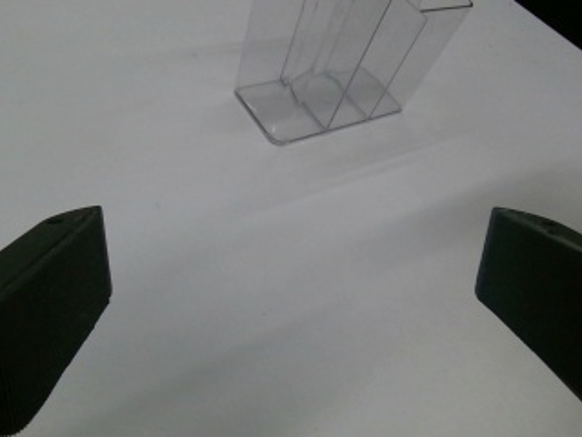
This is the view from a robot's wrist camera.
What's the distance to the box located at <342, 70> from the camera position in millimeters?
228 mm

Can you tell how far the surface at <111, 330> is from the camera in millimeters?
161 mm

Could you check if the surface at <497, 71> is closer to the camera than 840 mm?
yes

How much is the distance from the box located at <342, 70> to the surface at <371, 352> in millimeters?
154 mm

